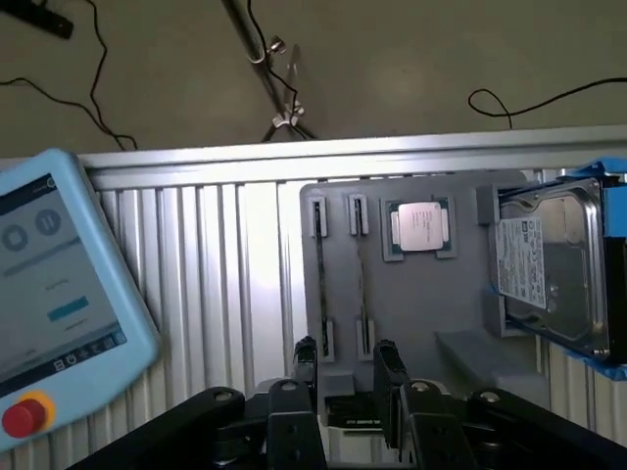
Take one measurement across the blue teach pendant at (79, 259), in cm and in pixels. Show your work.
Real size ~ 23.0 cm
Opposite edges: (79, 161), (79, 418)
Size in the image = 418 - 161 = 257 px
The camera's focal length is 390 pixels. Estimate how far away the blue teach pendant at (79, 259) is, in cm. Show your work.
Depth = focal length * real size / size in the image = 390 * 23.0 / 257 = 34.9 cm
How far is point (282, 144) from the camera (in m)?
0.366
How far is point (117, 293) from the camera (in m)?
0.335
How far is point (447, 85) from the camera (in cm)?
119.2
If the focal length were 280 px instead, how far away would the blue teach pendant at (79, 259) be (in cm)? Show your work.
Depth = focal length * real size / size in the image = 280 * 23.0 / 257 = 25.1 cm
